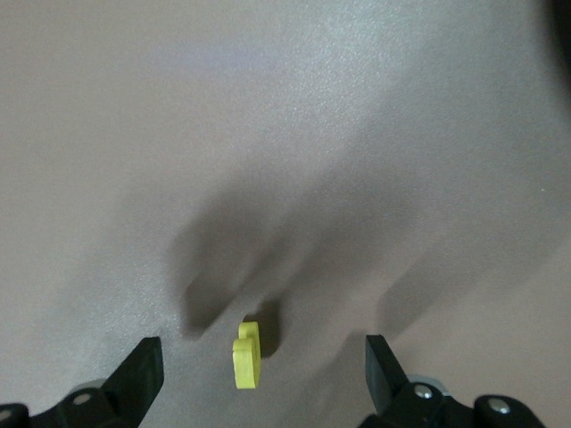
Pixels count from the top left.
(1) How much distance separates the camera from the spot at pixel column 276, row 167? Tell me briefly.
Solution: 0.150 m.
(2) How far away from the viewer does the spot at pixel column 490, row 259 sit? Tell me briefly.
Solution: About 0.153 m from the camera.
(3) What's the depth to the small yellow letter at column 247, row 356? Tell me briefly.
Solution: Somewhere near 0.142 m.
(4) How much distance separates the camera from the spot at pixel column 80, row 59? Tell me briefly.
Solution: About 0.145 m from the camera.
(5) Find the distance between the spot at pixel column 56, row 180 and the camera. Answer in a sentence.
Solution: The spot at pixel column 56, row 180 sits about 0.153 m away.
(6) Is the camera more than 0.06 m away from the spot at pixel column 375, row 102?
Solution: Yes
